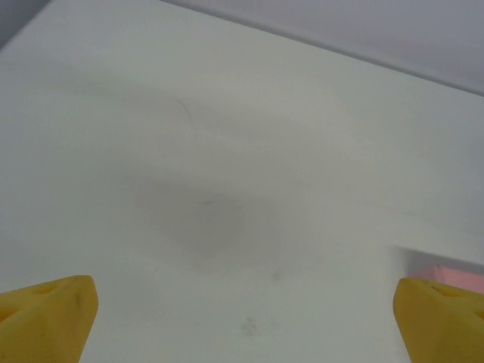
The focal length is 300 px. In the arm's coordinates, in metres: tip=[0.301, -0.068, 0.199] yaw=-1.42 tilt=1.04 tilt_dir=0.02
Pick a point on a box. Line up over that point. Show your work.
Box: at (454, 274)
Going straight down, the gripper lands at: (198, 339)
Offset right in the picture ≈ 0.273 m
Offset up in the picture ≈ 0.069 m
Picture right, in the arm's axes = (cos(yaw), sin(yaw)) = (cos(-1.42), sin(-1.42)) = (0.150, -0.989)
Picture up, in the arm's axes = (-sin(yaw), cos(yaw)) = (0.989, 0.150)
Move = offset right · picture right + offset up · picture up = 0.273 · (0.150, -0.989) + 0.069 · (0.989, 0.150) = (0.109, -0.260) m
Target = tip + move = (0.301, -0.068) + (0.109, -0.260) = (0.410, -0.328) m
Length of the move = √(0.109² + (-0.260)²) = 0.282 m
Already lined up (within 0.02 m)? 0.282 ≥ 0.02, so no
